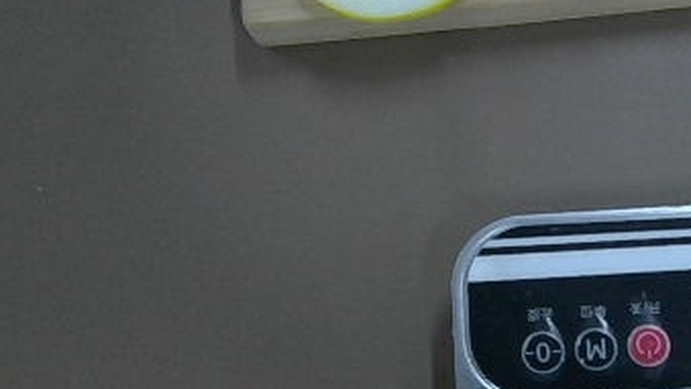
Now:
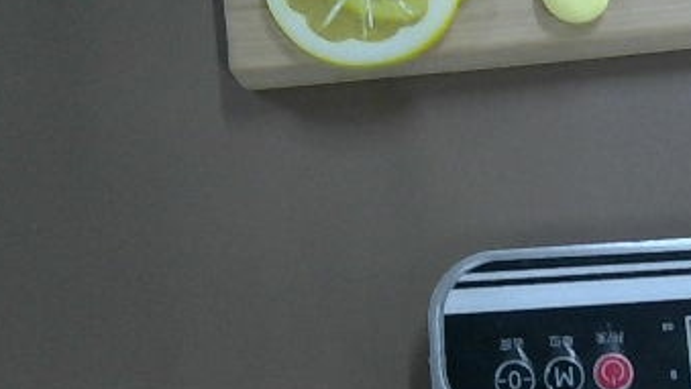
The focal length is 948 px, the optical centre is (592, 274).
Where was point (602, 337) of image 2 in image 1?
[637, 307]
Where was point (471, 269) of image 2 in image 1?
[498, 235]
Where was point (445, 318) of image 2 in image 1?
[469, 286]
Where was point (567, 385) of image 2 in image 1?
[599, 359]
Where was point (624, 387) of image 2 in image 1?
[660, 361]
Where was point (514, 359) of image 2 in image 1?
[543, 330]
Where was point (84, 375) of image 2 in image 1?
[95, 344]
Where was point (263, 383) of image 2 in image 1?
[280, 355]
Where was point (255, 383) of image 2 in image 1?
[272, 354]
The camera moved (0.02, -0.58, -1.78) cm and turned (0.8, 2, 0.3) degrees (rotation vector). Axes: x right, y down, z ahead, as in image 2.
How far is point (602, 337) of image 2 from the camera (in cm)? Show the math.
In image 1: (637, 307)
Lens distortion: small
With the camera's turn undone = (637, 307) rotated by (-0.8, -2, -0.3) degrees = (604, 320)
Disparity in y = 320 - 337 = -17 px
Pixels from centre = 320 - 274 = 46 px
Depth = (focal length * move down - pixels from centre * move ahead) / disparity = (948 * (-0.58) - 46 * (-1.78)) / (-17) = (-549.84 - (-81.88)) / (-17) = -467.96 / (-17) = 27.5 cm
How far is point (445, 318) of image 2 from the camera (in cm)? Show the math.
In image 1: (469, 286)
Lens distortion: small
With the camera's turn undone = (469, 286) rotated by (-0.8, -2, -0.3) degrees = (435, 300)
Disparity in y = 300 - 318 = -18 px
Pixels from centre = 300 - 274 = 26 px
Depth = (focal length * move down - pixels from centre * move ahead) / disparity = (948 * (-0.58) - 26 * (-1.78)) / (-18) = (-549.84 - (-46.28)) / (-18) = -503.56 / (-18) = 28.0 cm
